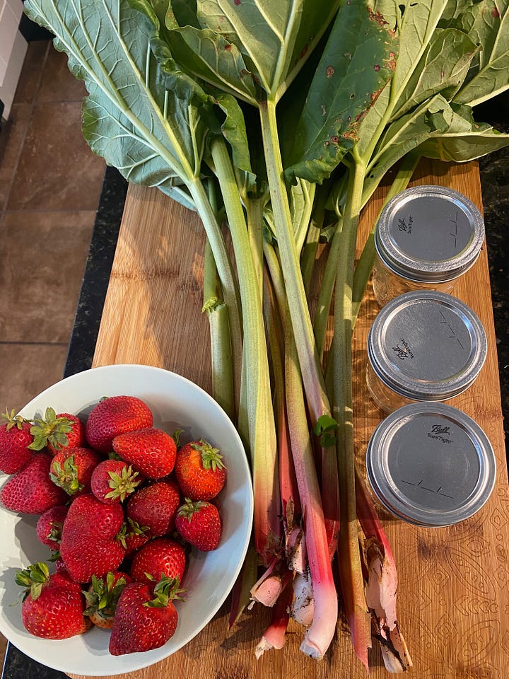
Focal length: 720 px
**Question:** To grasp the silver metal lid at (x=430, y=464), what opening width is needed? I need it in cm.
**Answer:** 7.6 centimetres

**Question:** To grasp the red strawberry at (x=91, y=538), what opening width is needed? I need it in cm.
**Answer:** 3.4 centimetres

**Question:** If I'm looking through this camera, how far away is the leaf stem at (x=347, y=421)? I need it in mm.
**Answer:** 480 millimetres

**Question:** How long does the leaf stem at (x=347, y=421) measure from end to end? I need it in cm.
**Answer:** 34.0 centimetres

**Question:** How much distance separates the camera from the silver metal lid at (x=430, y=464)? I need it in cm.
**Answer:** 41.6 centimetres

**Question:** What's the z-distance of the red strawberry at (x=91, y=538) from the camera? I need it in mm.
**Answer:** 414 millimetres

